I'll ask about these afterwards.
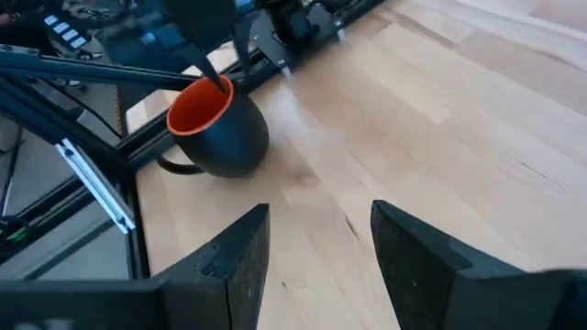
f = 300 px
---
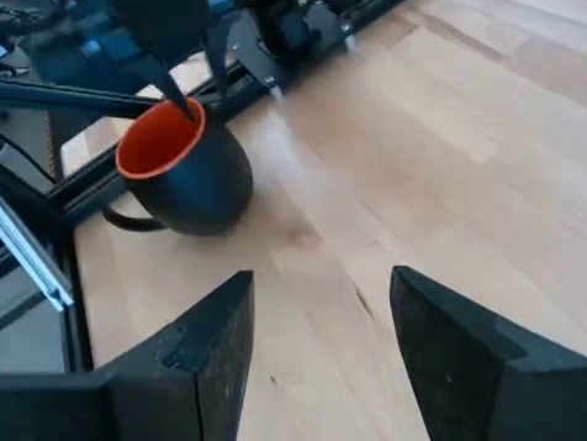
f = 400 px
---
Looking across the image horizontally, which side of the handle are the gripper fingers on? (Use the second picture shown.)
right
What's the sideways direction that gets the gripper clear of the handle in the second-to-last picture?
right
